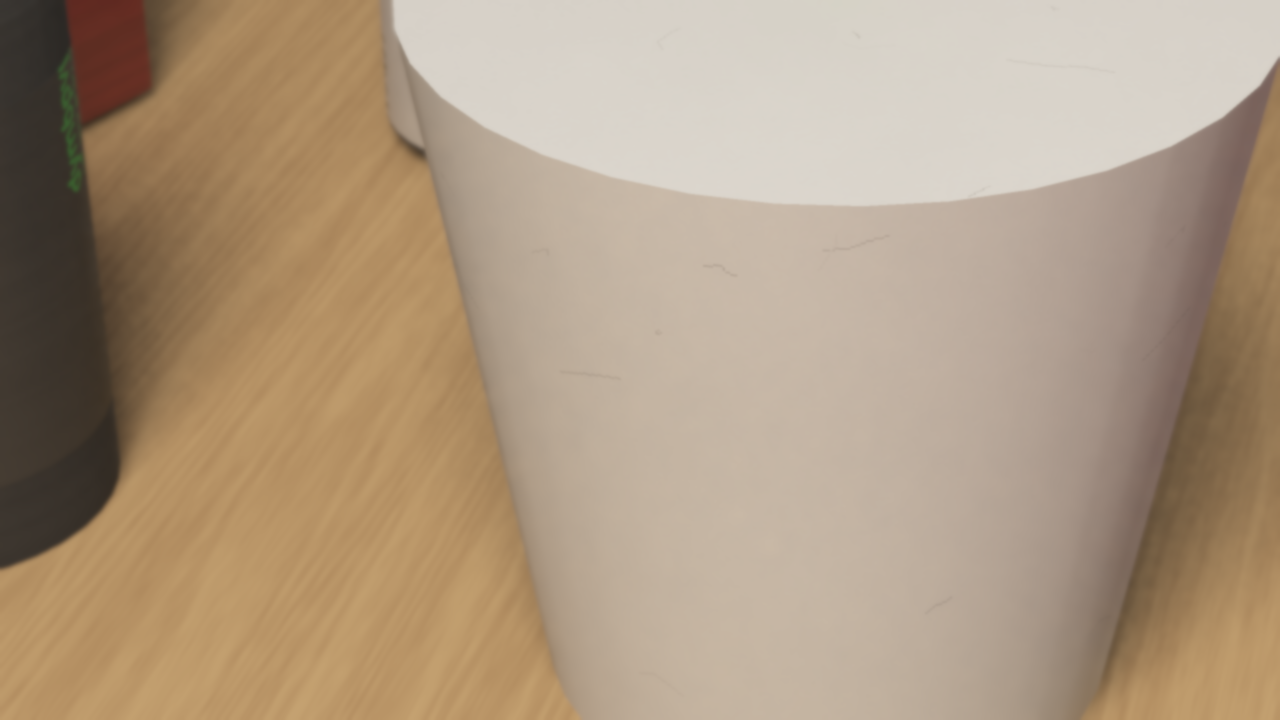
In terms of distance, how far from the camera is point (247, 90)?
2.136 feet

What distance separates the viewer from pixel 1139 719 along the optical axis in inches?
18.76

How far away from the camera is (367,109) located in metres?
0.643

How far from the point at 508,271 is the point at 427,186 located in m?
0.197

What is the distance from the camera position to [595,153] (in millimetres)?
400

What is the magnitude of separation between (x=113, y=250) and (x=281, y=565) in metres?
0.107

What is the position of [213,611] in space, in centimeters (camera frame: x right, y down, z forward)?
(-6.5, 3.8, 50.3)

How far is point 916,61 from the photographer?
420mm

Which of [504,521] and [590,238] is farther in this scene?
[504,521]

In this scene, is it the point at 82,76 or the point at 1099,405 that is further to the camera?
the point at 82,76

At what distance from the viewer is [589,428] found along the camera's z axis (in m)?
0.428

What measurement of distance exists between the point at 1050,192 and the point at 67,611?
18.5 centimetres

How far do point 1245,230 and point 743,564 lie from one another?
0.199m

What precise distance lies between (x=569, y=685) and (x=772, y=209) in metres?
0.112

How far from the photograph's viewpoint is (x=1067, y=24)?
42.8cm

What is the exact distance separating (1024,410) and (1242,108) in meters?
0.047

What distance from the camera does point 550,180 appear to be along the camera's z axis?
15.84 inches

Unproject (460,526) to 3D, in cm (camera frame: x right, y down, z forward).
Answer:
(-2.8, 2.6, 52.1)

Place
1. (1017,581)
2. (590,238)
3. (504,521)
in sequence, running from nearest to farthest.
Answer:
(590,238)
(1017,581)
(504,521)

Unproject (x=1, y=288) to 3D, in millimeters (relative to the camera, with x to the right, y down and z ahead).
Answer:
(-95, -11, 490)

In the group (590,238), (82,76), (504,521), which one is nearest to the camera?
(590,238)

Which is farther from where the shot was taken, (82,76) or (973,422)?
(82,76)

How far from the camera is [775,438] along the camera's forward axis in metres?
0.414
